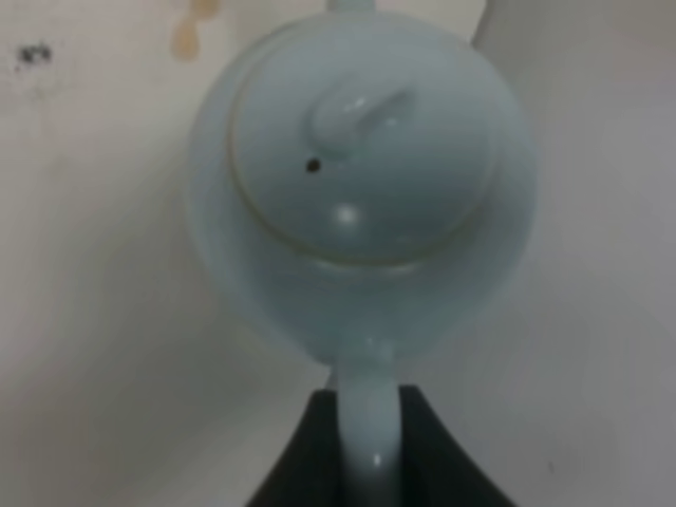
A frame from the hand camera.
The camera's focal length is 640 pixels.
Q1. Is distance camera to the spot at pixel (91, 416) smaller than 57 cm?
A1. Yes.

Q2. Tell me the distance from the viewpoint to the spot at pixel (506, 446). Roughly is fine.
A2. 31 cm.

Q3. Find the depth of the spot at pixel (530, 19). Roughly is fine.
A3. 34 cm.

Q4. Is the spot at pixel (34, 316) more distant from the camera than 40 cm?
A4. No.

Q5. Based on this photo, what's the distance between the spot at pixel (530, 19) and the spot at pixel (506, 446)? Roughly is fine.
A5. 22 cm.

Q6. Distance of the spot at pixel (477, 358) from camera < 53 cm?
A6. Yes.

